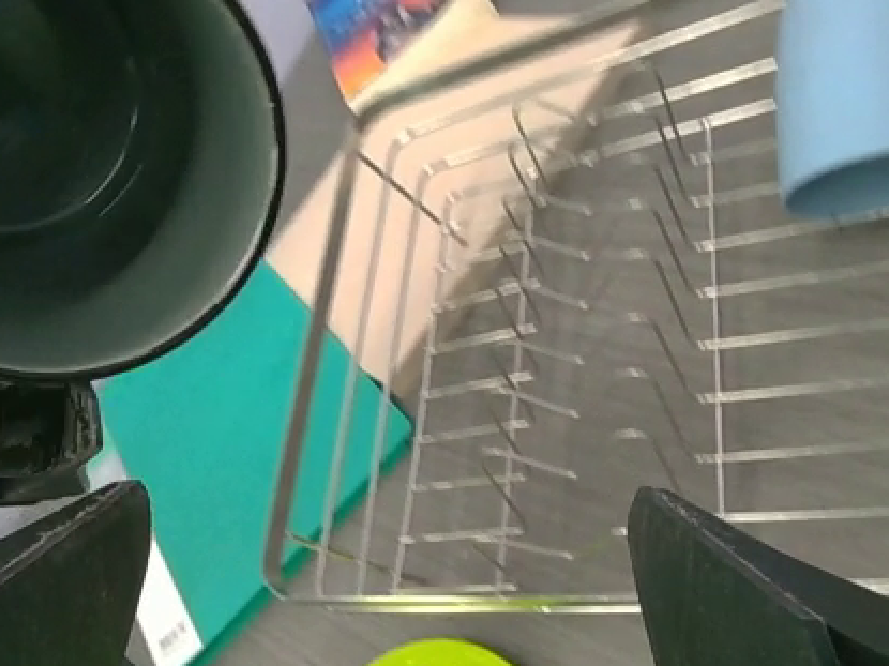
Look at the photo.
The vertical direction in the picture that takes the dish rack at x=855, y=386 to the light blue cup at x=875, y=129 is up.
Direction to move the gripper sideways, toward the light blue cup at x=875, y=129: right.
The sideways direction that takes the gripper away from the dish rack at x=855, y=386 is left.
